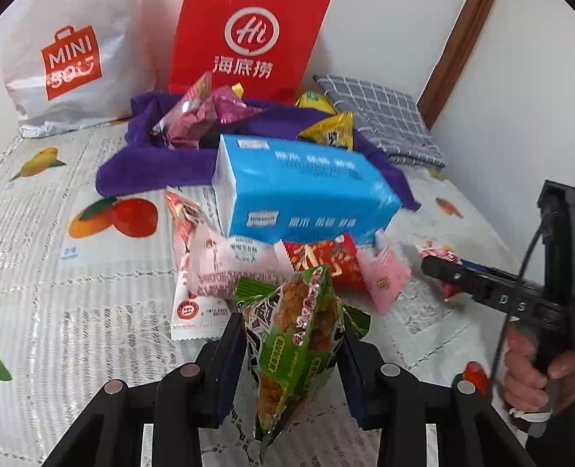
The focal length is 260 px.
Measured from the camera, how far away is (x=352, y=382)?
0.075 m

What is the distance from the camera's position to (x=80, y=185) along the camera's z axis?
0.653 ft

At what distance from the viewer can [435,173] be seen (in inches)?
21.68

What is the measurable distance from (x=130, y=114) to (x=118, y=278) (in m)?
0.305

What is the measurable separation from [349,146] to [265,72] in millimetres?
187

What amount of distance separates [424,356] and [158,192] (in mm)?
274

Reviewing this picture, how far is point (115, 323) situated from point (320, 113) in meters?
0.451

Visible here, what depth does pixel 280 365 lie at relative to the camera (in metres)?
0.078

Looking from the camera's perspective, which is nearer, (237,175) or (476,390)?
(476,390)

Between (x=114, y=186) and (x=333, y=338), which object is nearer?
(x=333, y=338)

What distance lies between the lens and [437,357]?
174 millimetres

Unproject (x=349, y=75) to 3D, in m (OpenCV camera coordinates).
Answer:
(0.149, -0.389, 0.542)

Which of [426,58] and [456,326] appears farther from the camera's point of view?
[426,58]

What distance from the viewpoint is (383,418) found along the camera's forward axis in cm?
5.8

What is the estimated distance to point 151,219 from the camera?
19.8 centimetres

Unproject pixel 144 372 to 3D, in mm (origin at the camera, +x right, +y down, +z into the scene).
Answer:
(-80, 75, 113)

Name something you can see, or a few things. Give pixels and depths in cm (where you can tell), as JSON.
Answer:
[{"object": "purple towel", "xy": [157, 163], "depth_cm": 21.1}, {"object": "green snack packet", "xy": [289, 359], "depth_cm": 7.6}, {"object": "blue tissue pack", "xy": [302, 188], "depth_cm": 18.5}, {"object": "white shopping bag", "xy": [72, 52]}, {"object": "grey checked cloth", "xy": [379, 116], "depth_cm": 52.7}, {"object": "fruit-print tablecloth", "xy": [59, 290]}]

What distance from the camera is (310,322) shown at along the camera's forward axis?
3.09 inches
